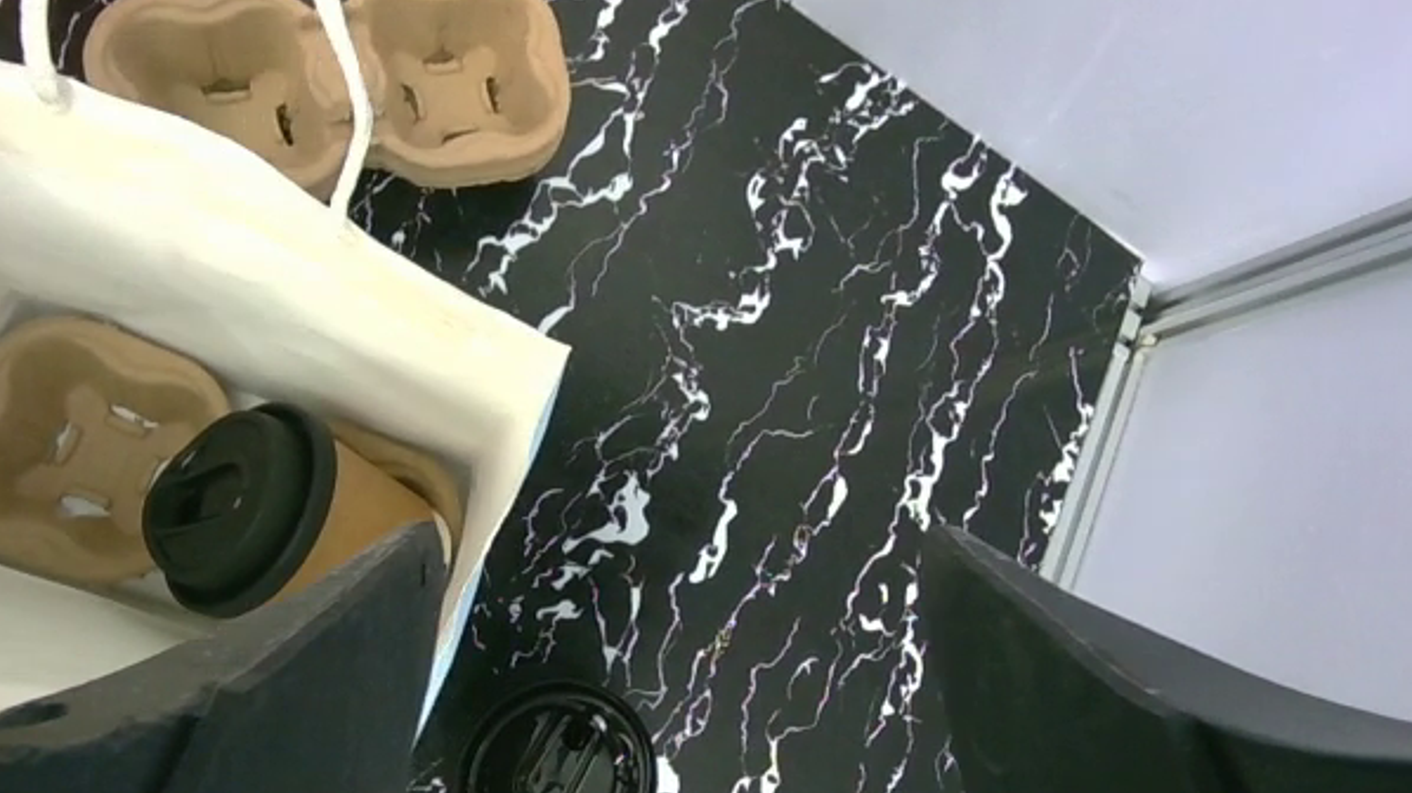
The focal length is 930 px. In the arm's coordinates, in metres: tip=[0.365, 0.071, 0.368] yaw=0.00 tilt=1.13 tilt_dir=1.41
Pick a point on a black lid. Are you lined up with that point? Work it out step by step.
Black lid: pixel (556, 777)
Spot straight below the gripper: (457, 610)
Gap right in the picture ≈ 0.041 m
Gap up in the picture ≈ -0.076 m
Picture right, in the arm's axes = (cos(yaw), sin(yaw)) = (cos(0.00), sin(0.00)) = (1.000, 0.000)
Picture up, in the arm's axes = (-sin(yaw), cos(yaw)) = (0.000, 1.000)
Move = gap right × picture right + gap up × picture up = 0.041 × (1.000, 0.000) + (-0.076) × (0.000, 1.000) = (0.041, -0.076) m
Target = tip + move = (0.365, 0.071) + (0.041, -0.076) = (0.406, -0.005) m
Length of the move = √(0.041² + (-0.076)²) = 0.086 m
Lined up (within 0.02 m)? 0.086 ≥ 0.02, so no
